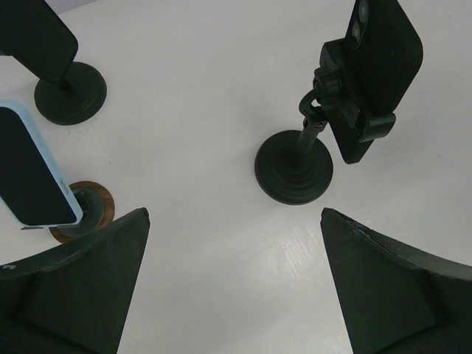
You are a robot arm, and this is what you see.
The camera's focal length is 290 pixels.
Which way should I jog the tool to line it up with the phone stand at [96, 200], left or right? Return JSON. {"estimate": "left"}
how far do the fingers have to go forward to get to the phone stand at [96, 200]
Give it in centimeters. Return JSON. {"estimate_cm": 15.3}
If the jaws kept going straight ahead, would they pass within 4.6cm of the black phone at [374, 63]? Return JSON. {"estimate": false}
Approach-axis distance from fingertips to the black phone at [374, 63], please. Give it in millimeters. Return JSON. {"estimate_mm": 105}
